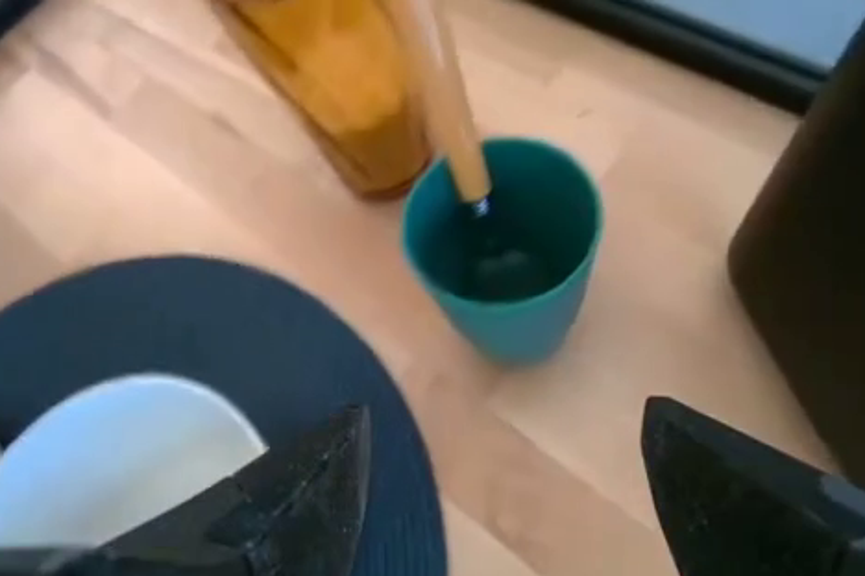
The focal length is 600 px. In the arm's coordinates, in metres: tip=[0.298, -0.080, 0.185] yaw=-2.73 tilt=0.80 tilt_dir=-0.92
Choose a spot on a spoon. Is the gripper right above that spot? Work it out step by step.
Spoon: at (442, 100)
Where the gripper would land: (562, 527)
Error right in the image ≈ -0.027 m
Error up in the image ≈ 0.144 m
Image right, in the arm's axes = (cos(yaw), sin(yaw)) = (cos(-2.73), sin(-2.73)) = (-0.916, -0.400)
Image up, in the arm's axes = (-sin(yaw), cos(yaw)) = (0.400, -0.916)
Move = error right · image right + error up · image up = -0.027 · (-0.916, -0.400) + 0.144 · (0.400, -0.916) = (0.082, -0.121) m
Goal = tip + move = (0.298, -0.080) + (0.082, -0.121) = (0.380, -0.201) m
Length of the move = √(0.082² + (-0.121)²) = 0.146 m
Lined up (within 0.02 m)? 0.146 ≥ 0.02, so no
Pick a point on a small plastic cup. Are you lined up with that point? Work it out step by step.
Small plastic cup: at (503, 244)
Where the gripper would land: (562, 527)
Error right in the image ≈ -0.016 m
Error up in the image ≈ 0.128 m
Image right, in the arm's axes = (cos(yaw), sin(yaw)) = (cos(-2.73), sin(-2.73)) = (-0.916, -0.400)
Image up, in the arm's axes = (-sin(yaw), cos(yaw)) = (0.400, -0.916)
Move = error right · image right + error up · image up = -0.016 · (-0.916, -0.400) + 0.128 · (0.400, -0.916) = (0.066, -0.111) m
Goal = tip + move = (0.298, -0.080) + (0.066, -0.111) = (0.364, -0.191) m
Length of the move = √(0.066² + (-0.111)²) = 0.129 m
Lined up (within 0.02 m)? 0.129 ≥ 0.02, so no
